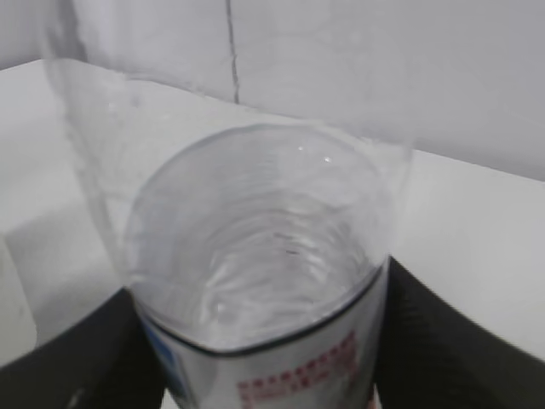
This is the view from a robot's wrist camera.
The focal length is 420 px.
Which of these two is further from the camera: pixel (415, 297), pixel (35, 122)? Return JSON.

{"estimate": "pixel (35, 122)"}

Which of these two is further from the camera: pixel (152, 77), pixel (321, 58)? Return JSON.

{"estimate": "pixel (152, 77)"}

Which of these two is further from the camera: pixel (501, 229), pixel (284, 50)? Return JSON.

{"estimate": "pixel (284, 50)"}

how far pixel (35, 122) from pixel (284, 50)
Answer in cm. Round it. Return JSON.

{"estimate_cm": 31}

